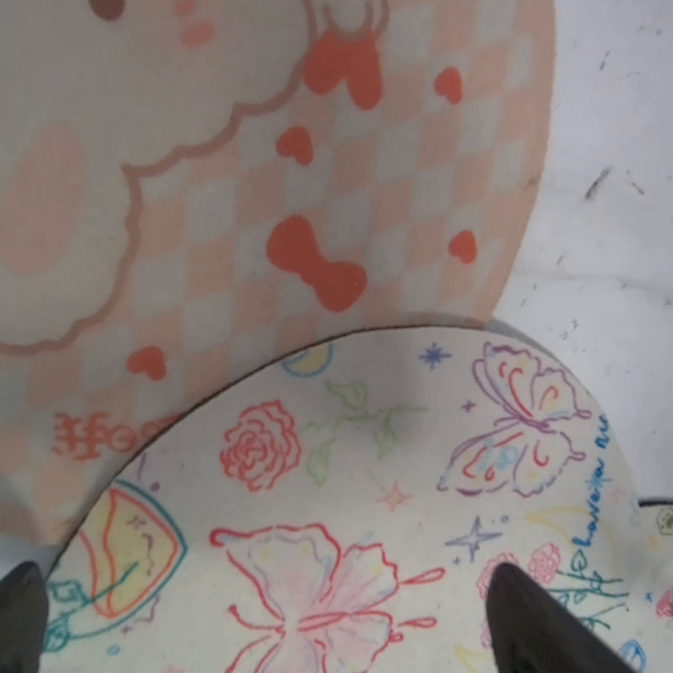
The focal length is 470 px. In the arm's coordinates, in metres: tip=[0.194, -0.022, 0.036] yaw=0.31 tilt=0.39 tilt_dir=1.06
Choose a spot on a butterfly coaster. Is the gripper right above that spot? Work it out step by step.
Butterfly coaster: at (304, 493)
Spot straight below the gripper: (255, 535)
Error right in the image ≈ 0.012 m
Error up in the image ≈ 0.009 m
Image right, in the arm's axes = (cos(yaw), sin(yaw)) = (cos(0.31), sin(0.31)) = (0.952, 0.305)
Image up, in the arm's axes = (-sin(yaw), cos(yaw)) = (-0.305, 0.952)
Move = error right × image right + error up × image up = 0.012 × (0.952, 0.305) + 0.009 × (-0.305, 0.952) = (0.009, 0.012) m
Target = tip + move = (0.194, -0.022) + (0.009, 0.012) = (0.203, -0.010) m
Length of the move = √(0.009² + 0.012²) = 0.015 m
Lined up (within 0.02 m)? 0.015 < 0.02, so yes
